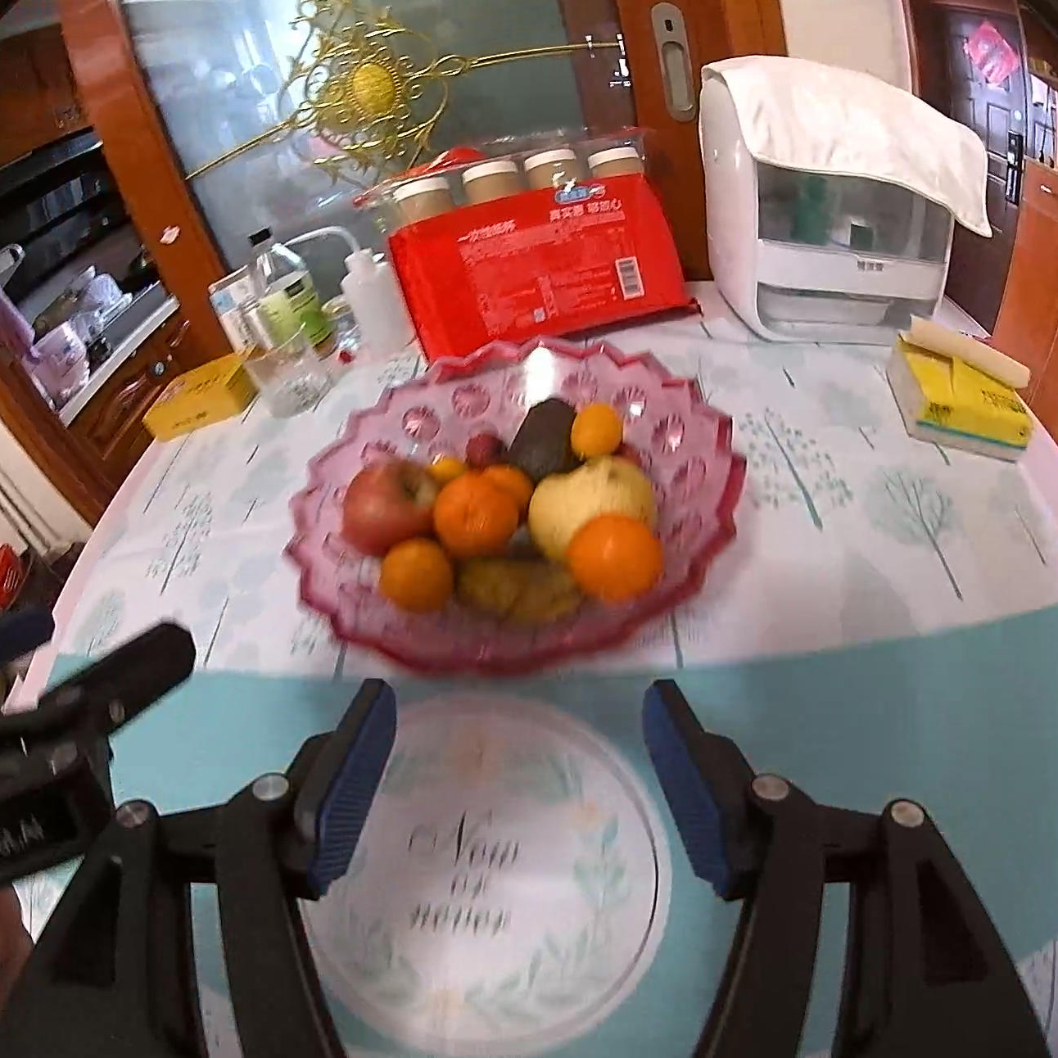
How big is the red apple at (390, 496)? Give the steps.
Actual span ≈ 5.8 cm
Endpoints: (380, 556), (397, 459)
Span in pixels = sqrt((397 - 380)^2 + (556 - 459)^2) = 98 px
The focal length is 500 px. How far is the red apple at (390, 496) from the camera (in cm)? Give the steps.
Distance from the camera = focal length * actual span / span in pixels = 500 * 5.8 / 98 = 29.6 cm
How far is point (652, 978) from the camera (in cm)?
16.5
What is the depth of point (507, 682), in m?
0.277
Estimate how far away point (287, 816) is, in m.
0.073
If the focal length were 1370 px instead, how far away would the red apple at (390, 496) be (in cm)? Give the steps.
Distance from the camera = focal length * actual span / span in pixels = 1370 * 5.8 / 98 = 81.1 cm
